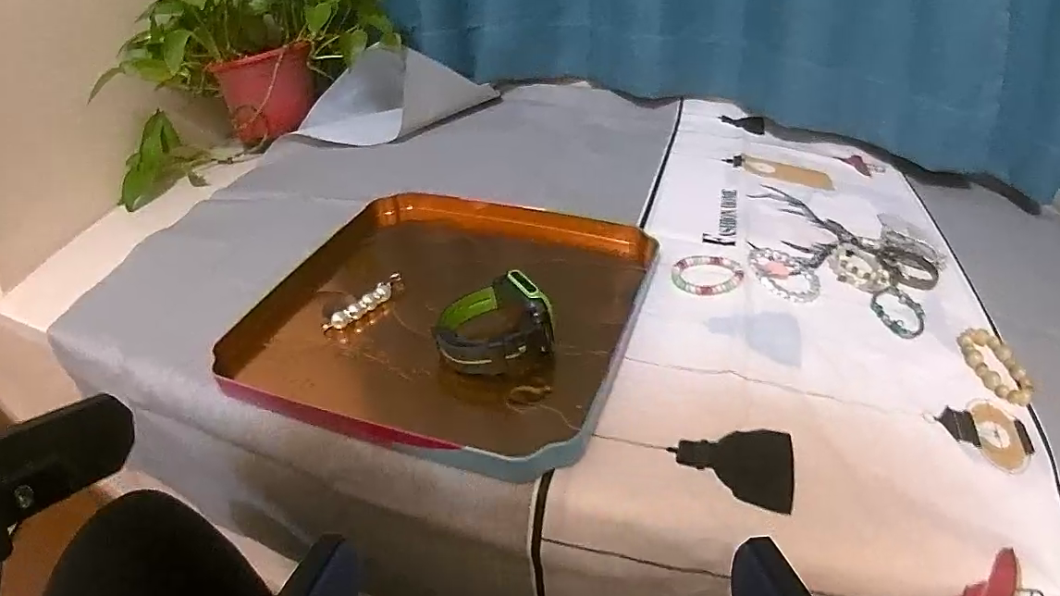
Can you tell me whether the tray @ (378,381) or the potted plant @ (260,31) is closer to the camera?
The tray is closest.
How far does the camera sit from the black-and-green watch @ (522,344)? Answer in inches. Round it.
The camera is 13 inches from the black-and-green watch @ (522,344).
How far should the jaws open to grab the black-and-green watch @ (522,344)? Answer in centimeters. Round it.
I'd put it at 7 centimeters.
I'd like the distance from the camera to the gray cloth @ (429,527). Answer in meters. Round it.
Depth: 0.30 meters.
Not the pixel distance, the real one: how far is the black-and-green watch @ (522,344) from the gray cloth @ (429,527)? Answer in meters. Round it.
They're about 0.12 meters apart.
